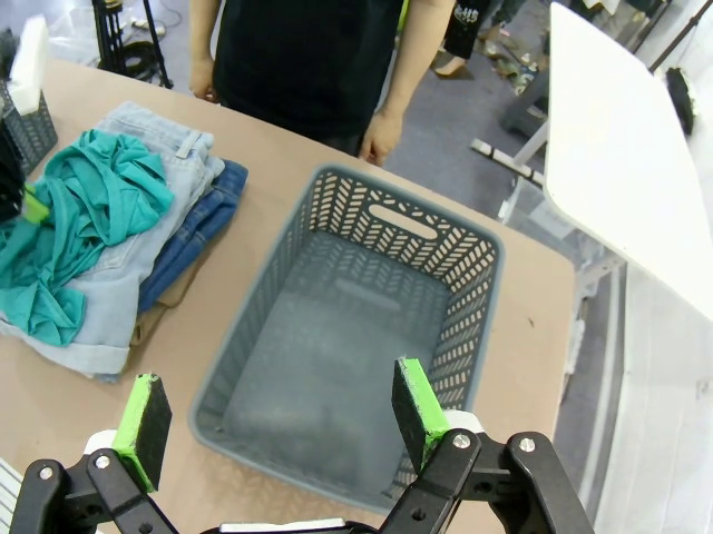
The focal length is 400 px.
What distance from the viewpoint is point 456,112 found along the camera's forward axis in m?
2.02

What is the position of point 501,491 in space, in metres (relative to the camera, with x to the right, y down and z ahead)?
(0.037, 0.055, 0.088)

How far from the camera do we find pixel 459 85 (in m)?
2.14

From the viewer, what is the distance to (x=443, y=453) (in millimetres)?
88

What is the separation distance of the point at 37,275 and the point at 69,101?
0.41 m

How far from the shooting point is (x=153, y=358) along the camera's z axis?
40.9 cm

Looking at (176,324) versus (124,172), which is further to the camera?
(176,324)

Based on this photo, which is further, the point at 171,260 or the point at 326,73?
the point at 326,73

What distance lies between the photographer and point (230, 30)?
0.58 m

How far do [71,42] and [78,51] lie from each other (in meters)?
0.14

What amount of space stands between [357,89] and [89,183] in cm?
45.2

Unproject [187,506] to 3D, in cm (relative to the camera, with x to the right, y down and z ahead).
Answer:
(-17.9, 24.6, 35.4)

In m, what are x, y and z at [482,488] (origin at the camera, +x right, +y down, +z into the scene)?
(0.032, 0.054, 0.089)

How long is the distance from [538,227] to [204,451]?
171.2 cm

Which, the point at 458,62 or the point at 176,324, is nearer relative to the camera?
the point at 176,324

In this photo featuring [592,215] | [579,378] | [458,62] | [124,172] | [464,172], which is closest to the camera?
[124,172]

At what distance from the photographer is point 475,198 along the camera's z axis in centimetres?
178.0

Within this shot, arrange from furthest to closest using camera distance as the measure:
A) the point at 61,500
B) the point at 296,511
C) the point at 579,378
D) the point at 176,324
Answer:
1. the point at 579,378
2. the point at 176,324
3. the point at 296,511
4. the point at 61,500

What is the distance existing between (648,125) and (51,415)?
1.50 metres

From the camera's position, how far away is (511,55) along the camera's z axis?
2.44 metres

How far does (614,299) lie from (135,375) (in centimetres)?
201.8

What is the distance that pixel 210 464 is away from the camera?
379mm

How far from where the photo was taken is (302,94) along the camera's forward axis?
2.062 feet
